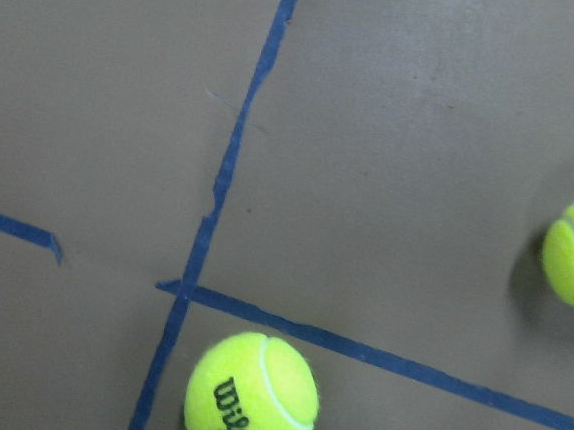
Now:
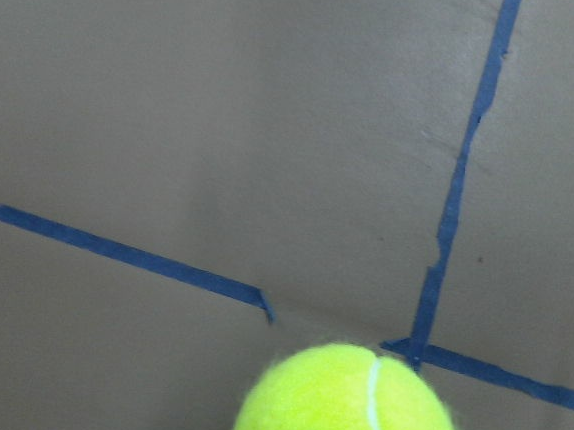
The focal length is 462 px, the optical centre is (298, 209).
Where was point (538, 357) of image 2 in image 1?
[292, 299]
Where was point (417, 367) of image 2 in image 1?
[186, 306]
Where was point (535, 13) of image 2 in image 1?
out of view
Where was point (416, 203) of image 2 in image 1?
[196, 158]
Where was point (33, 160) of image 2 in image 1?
out of view
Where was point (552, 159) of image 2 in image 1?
[322, 120]
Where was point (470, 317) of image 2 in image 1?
[236, 262]
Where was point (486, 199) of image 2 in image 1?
[259, 156]
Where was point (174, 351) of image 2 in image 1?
out of view
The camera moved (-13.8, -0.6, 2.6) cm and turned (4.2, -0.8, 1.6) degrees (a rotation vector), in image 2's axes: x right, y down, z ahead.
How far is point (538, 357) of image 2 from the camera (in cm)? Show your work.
In image 1: (292, 299)
Lens distortion: small
Corrected for the turn = (292, 299) rotated by (-4.2, 0.8, -1.6) degrees = (301, 335)
Parallax in x = 301 - 538 = -237 px
Pixels from centre = 301 - 298 = 3 px
Depth = (focal length · move right - pixels from centre · move ahead) / parallax = (462 · (-13.8) - 3 · 2.6) / (-237) = (-6375.6 - 7.8) / (-237) = -6383.4 / (-237) = 26.9 cm
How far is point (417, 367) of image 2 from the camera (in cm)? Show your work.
In image 1: (186, 306)
Lens distortion: small
Corrected for the turn = (186, 306) rotated by (-4.2, 0.8, -1.6) degrees = (194, 345)
Parallax in x = 194 - 417 = -223 px
Pixels from centre = 194 - 298 = -104 px
Depth = (focal length · move right - pixels from centre · move ahead) / parallax = (462 · (-13.8) - (-104) · 2.6) / (-223) = (-6375.6 - (-270.4)) / (-223) = -6105.2 / (-223) = 27.4 cm
